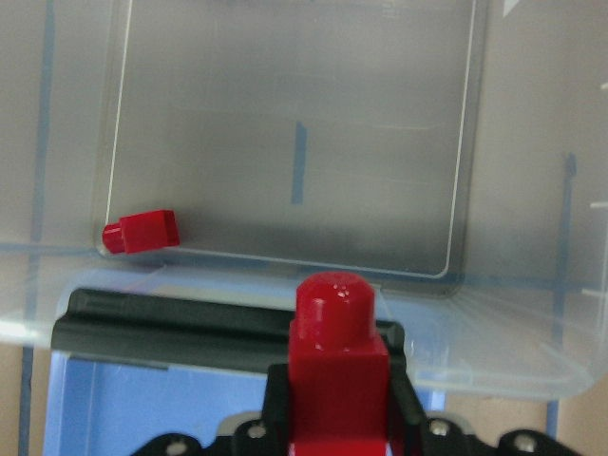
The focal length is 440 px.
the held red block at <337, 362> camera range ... 6 inches.
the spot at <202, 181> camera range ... 16 inches.
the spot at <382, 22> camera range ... 15 inches.
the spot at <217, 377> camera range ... 16 inches.
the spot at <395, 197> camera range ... 15 inches.
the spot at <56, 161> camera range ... 16 inches.
